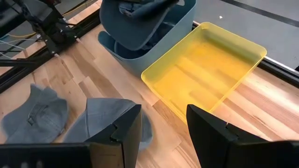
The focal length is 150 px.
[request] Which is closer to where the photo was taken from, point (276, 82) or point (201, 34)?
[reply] point (276, 82)
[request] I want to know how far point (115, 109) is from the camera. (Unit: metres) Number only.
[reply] 0.414
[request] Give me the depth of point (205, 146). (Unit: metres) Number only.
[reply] 0.077
